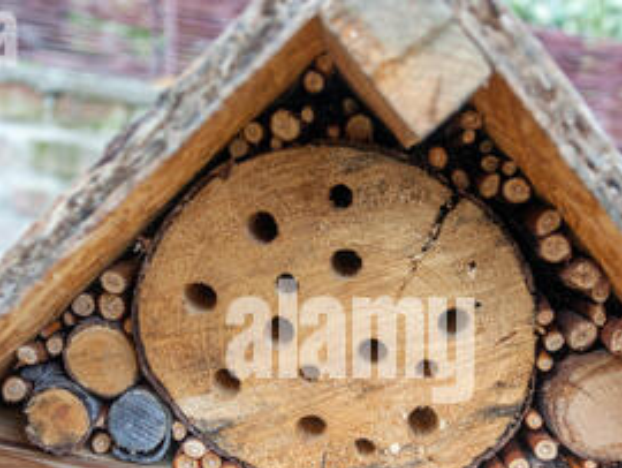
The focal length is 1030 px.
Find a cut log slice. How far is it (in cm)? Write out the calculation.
Pixel: (309, 340)
Endpoints: (148, 261), (526, 386)
Span in the image = √((526 − 148)² + (386 − 261)²) = 398 px
Actual span ≈ 22.6 cm
Depth = focal length × actual span / span in the image = 1030 × 22.6 / 398 = 58.5 cm
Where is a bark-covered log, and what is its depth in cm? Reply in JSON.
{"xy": [604, 406], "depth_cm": 57.7}
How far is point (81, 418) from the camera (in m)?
0.61
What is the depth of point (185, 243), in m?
0.58
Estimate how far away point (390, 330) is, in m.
0.58
